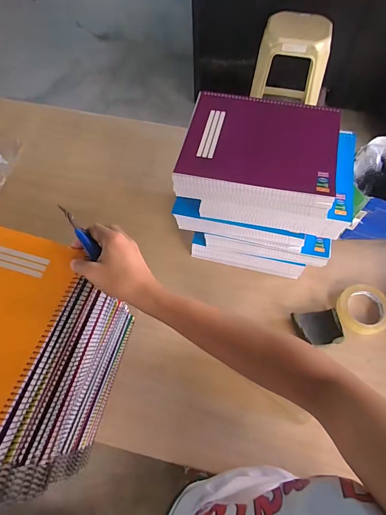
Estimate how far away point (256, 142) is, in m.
0.49
